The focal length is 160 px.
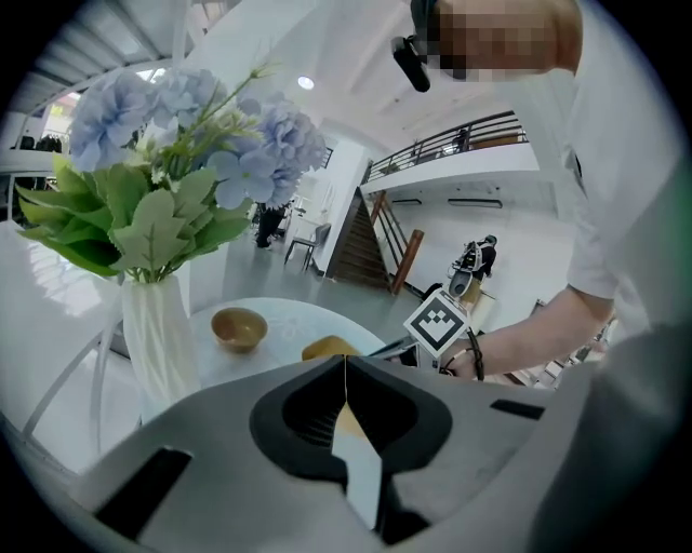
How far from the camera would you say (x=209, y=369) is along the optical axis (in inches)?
8.70

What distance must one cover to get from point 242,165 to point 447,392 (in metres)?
0.15

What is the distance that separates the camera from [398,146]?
15.150 feet

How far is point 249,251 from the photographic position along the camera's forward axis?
2432mm

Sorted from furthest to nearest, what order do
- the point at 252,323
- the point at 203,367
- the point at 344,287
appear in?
the point at 344,287
the point at 252,323
the point at 203,367

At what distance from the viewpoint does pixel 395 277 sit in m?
3.05

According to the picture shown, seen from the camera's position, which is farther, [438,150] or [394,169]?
[394,169]

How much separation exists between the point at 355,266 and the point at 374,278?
461 millimetres

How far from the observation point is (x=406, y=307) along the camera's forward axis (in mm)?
2532

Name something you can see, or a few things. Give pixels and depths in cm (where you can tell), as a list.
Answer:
- container (330, 348): 27.5 cm
- white vase (158, 335)

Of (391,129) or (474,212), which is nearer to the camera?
(474,212)

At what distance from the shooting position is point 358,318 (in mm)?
1709

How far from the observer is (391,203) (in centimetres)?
476.0

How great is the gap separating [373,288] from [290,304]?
2.45 m

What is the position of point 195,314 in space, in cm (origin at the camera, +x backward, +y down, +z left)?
(-31.4, 9.5, 37.3)

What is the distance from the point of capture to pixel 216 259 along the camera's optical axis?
0.42 meters

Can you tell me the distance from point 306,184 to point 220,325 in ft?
18.02

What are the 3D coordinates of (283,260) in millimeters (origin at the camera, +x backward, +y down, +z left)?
(-2603, -264, 1031)
